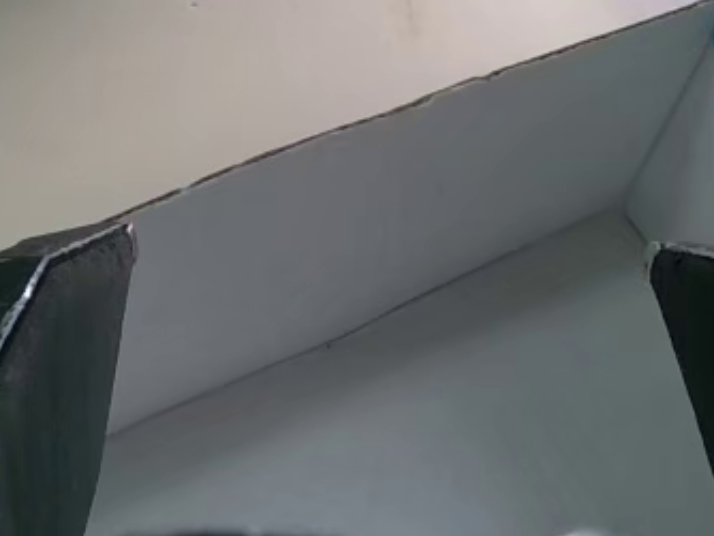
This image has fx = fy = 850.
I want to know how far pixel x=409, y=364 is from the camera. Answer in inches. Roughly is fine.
9

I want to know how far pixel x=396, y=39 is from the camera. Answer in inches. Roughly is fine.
11

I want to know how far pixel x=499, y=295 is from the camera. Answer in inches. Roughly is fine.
10

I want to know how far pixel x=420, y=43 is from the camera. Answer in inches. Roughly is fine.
11

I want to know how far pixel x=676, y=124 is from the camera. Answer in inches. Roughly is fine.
9

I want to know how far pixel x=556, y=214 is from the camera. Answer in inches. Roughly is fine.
10

